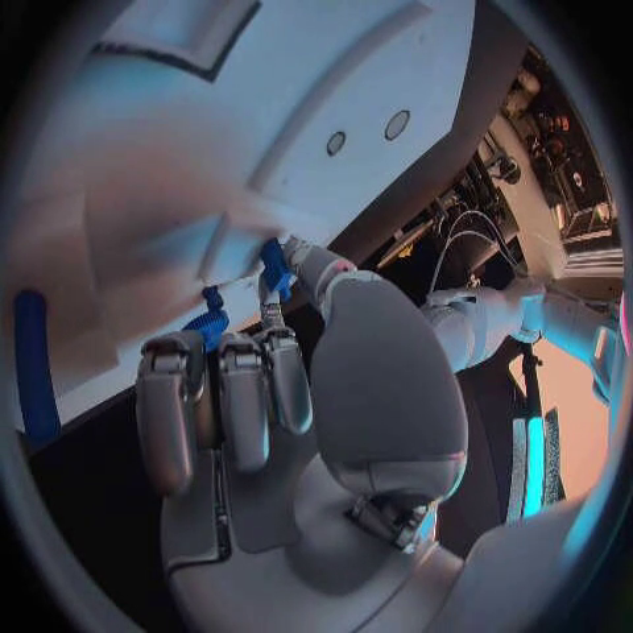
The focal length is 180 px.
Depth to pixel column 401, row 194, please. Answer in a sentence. From the viewpoint of this photo, pixel column 401, row 194 is 224 mm away.
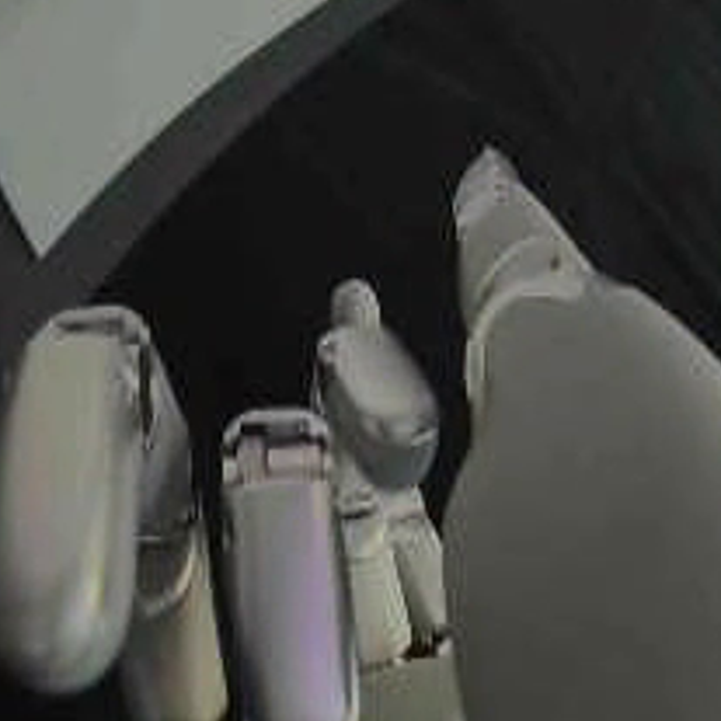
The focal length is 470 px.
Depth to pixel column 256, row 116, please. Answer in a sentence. From the viewpoint of this photo, pixel column 256, row 116 is 344 mm away.
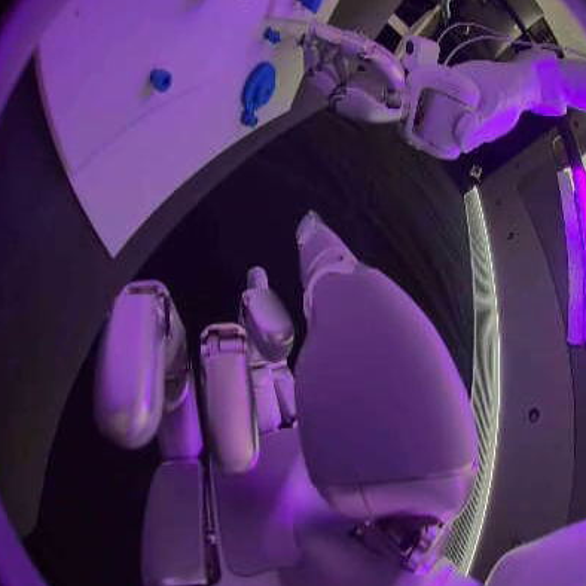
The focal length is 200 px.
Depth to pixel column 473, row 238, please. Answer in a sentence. From the viewpoint of this photo, pixel column 473, row 238 is 1552 mm away.
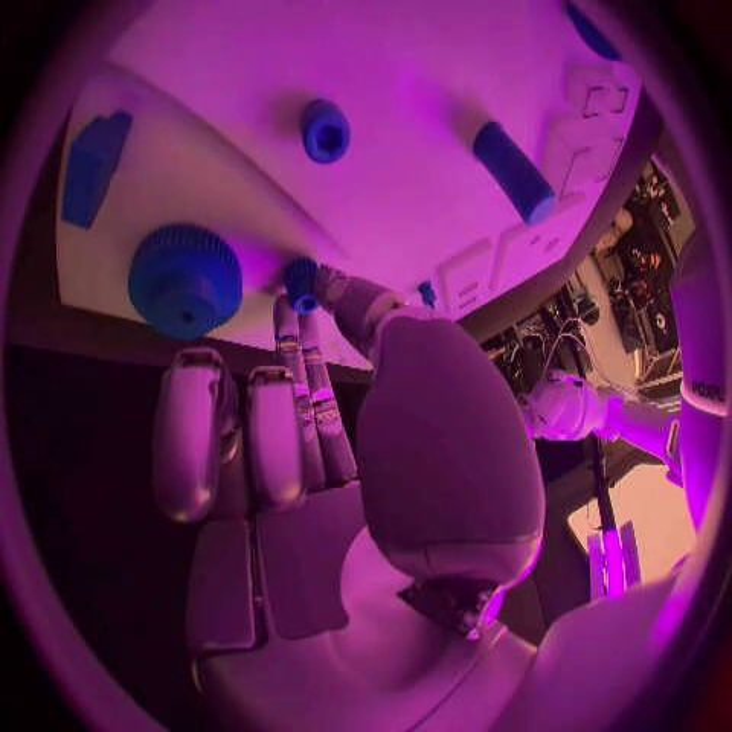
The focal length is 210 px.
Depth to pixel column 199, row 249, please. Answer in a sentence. From the viewpoint of this photo, pixel column 199, row 249 is 64 mm away.
